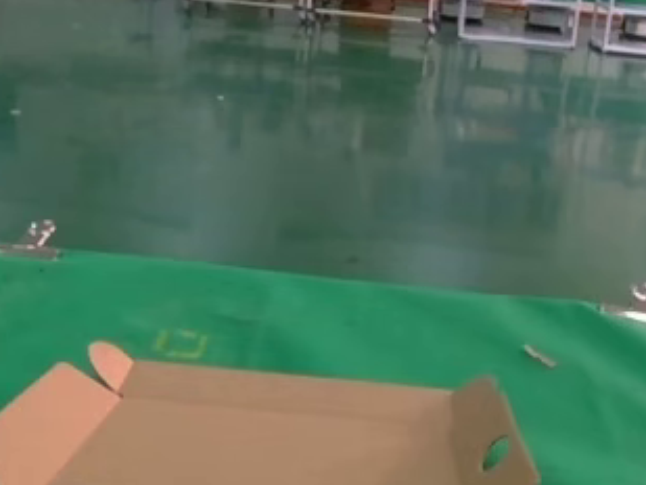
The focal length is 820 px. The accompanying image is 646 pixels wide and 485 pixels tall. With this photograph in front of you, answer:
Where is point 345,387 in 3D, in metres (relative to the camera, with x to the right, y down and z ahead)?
(0.017, 0.104, 0.602)

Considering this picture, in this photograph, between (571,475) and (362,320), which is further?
(362,320)

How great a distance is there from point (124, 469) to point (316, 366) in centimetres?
18.6

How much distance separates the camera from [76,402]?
20.89 inches

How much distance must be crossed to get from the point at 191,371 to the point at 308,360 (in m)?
0.092

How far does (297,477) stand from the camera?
19.56 inches

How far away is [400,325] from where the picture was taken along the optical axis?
2.329ft

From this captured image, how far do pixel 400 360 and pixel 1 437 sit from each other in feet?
1.027

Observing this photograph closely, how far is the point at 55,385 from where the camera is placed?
0.521 m

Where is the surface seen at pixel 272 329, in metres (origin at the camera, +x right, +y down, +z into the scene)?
(-0.041, 0.071, 0.692)

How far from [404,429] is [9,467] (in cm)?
24.7

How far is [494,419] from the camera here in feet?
1.721

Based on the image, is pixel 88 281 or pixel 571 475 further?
pixel 88 281

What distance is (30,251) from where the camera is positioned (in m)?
0.792

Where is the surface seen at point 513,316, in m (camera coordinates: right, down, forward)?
(0.171, 0.066, 0.741)

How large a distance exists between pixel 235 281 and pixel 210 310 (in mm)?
61

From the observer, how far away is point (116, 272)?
0.767 meters

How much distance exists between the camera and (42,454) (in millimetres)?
470

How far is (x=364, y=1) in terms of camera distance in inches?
238.58

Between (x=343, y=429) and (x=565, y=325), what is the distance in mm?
271
